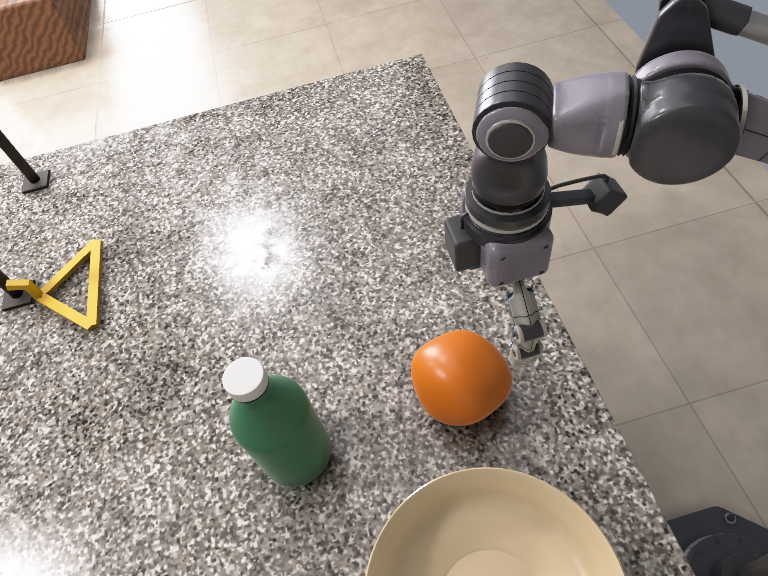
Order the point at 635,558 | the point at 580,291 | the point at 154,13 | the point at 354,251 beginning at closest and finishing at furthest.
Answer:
1. the point at 635,558
2. the point at 354,251
3. the point at 580,291
4. the point at 154,13

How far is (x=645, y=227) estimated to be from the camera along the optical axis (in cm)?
202.5

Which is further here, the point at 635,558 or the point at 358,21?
the point at 358,21

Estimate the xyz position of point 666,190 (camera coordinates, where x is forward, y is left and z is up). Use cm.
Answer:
(210.8, -102.2, 35.3)

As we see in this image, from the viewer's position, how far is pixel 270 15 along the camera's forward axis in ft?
10.32

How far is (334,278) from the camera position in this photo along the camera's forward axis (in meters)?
0.90

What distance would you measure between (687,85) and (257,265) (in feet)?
2.35

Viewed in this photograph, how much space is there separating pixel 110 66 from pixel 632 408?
296.0cm

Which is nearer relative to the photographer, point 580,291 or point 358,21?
point 580,291

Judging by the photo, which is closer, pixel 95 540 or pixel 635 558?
pixel 635 558

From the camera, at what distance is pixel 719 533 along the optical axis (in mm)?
1414

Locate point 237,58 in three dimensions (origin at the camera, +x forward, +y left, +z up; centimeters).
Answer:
(294.5, 74.1, 116.0)

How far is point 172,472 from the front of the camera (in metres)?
0.75

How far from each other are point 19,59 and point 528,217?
347.2cm

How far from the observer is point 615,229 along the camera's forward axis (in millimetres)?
2036

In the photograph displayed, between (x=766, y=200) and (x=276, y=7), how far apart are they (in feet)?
8.38

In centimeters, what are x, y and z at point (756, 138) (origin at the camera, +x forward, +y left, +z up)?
(37.3, -23.9, 9.6)

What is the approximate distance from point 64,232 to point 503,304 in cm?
77.6

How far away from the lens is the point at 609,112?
34.5 cm

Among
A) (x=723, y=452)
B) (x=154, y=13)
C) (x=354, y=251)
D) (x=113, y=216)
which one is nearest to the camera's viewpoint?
(x=354, y=251)

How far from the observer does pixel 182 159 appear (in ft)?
3.65

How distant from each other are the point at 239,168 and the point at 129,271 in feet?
0.89

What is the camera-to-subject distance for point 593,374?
5.702 feet
